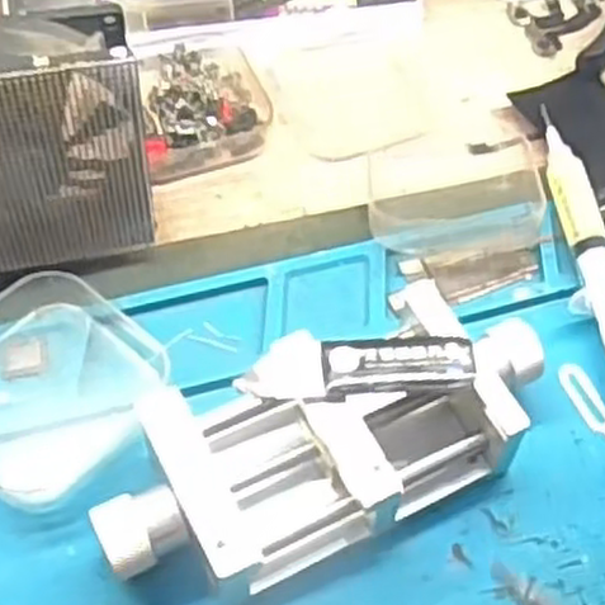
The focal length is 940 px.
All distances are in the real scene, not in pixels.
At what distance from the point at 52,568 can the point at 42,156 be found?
121 mm

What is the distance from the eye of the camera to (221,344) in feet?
1.021

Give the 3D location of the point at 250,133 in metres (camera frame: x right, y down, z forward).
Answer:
(-0.020, -0.066, 0.370)

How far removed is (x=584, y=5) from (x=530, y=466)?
239 mm

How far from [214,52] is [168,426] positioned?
0.183 metres

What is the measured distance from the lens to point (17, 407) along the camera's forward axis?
29.2cm

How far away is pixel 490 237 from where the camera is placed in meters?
0.337

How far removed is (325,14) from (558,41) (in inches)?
4.10

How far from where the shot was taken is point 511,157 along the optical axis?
36.5 cm

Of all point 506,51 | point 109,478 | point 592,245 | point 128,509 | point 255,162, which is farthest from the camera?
point 506,51

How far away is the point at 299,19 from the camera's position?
1.331 ft

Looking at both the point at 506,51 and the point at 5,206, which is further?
the point at 506,51

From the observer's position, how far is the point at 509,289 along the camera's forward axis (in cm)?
32.4

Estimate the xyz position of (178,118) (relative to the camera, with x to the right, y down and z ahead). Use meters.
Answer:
(-0.047, -0.070, 0.358)

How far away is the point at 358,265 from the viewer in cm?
32.7

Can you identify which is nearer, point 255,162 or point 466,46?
point 255,162

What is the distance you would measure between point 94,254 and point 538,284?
0.154m

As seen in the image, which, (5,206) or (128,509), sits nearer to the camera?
(128,509)

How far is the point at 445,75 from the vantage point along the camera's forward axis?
399 millimetres

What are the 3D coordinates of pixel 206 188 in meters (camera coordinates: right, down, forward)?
(-0.036, -0.043, 0.357)

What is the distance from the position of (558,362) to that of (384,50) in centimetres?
16.7

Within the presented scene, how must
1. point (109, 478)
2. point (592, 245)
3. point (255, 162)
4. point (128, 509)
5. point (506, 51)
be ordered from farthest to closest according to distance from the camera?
point (506, 51) → point (255, 162) → point (592, 245) → point (109, 478) → point (128, 509)

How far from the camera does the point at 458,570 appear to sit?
27.0cm
